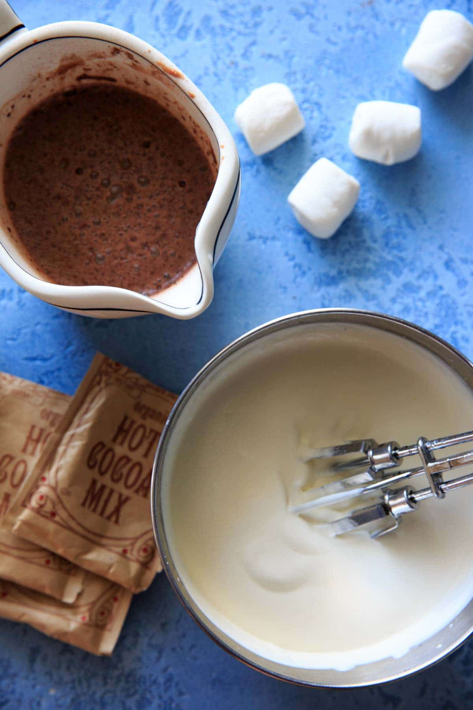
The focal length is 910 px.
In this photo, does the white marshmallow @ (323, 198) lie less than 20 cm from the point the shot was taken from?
No.

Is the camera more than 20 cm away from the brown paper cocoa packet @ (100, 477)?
Yes.

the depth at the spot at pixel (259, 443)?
40.2 cm.

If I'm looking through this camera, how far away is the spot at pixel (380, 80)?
44.0 cm.

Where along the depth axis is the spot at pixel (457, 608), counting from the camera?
38.6 cm.

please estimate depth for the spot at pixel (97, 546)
42.8 cm.

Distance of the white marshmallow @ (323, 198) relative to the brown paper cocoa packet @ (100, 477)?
16.7 cm.

